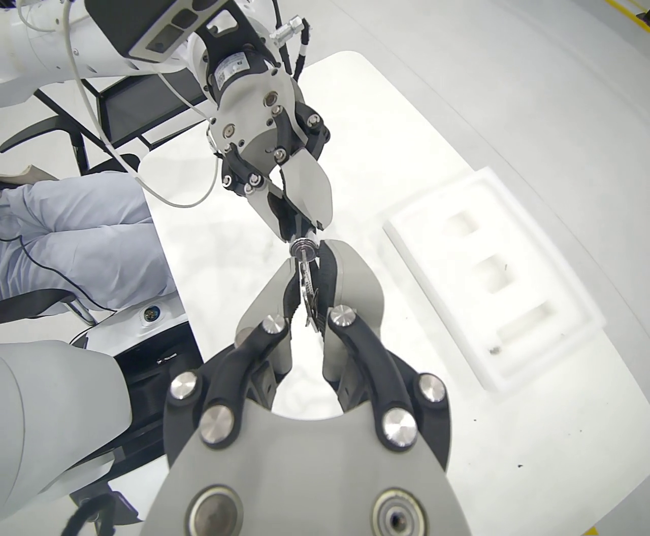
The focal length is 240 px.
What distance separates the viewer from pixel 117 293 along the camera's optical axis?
23.17 inches

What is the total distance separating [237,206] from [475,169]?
1136 millimetres

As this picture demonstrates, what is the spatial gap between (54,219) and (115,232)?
188 mm

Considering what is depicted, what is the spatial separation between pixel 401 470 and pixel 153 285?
0.715m

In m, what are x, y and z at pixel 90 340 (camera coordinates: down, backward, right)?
(0.260, -0.720, -0.703)

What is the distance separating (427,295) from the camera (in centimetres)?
39.7

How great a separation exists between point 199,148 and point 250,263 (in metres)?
0.303

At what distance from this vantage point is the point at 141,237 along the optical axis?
0.585 metres

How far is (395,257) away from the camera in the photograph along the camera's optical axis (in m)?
0.427

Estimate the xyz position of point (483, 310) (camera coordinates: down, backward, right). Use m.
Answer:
(0.082, -0.354, 0.257)

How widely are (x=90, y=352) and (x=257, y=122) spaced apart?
0.490m

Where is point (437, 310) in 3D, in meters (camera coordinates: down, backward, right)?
(0.087, -0.387, 0.200)

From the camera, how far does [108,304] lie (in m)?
0.606

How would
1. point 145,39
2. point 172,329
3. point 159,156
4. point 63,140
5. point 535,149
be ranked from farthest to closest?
point 63,140, point 535,149, point 172,329, point 159,156, point 145,39

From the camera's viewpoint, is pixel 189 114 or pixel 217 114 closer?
pixel 217 114

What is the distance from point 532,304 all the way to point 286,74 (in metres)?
0.448

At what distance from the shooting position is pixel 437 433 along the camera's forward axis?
0.198 ft

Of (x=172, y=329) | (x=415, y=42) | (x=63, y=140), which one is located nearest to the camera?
(x=172, y=329)

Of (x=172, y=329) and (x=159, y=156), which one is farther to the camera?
(x=172, y=329)

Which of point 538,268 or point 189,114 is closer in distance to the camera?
point 538,268

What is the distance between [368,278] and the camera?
0.324 feet

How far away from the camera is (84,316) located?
682mm

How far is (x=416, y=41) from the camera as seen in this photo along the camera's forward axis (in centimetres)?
136.2
